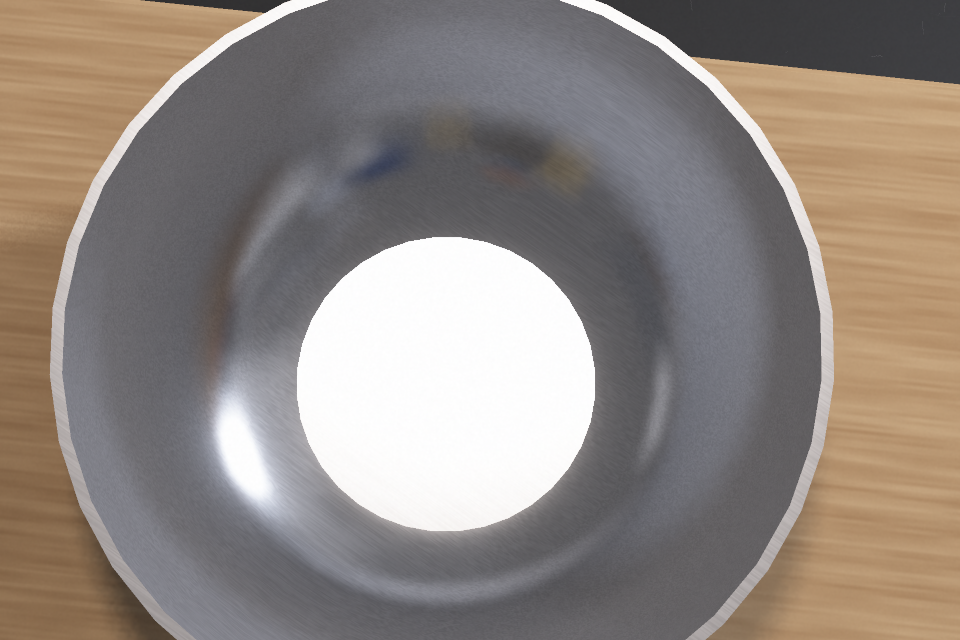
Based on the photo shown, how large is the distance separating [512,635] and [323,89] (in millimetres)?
149

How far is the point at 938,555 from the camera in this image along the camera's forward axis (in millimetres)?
625

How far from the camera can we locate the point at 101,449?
58.4 centimetres

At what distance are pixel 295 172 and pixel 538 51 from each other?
7.2 centimetres

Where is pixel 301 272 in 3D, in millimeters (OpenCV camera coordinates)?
(-48, -13, 635)

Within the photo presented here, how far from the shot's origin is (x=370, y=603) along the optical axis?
23.98 inches

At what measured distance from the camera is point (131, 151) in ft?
1.93

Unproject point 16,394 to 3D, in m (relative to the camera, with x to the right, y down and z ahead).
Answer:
(-0.124, 0.020, 0.635)

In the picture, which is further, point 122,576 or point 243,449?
point 243,449

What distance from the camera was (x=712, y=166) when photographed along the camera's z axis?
0.60 m

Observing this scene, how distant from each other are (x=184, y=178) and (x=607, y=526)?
0.14 meters

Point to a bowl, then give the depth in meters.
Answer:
(442,333), 0.633 meters

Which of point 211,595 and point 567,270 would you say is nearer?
point 211,595

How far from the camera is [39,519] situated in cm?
62.8

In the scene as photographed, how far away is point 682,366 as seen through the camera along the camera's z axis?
2.038 ft

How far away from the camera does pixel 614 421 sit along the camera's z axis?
2.058 feet

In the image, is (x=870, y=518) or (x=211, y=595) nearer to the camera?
(x=211, y=595)

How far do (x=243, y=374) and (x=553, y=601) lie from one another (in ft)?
0.33
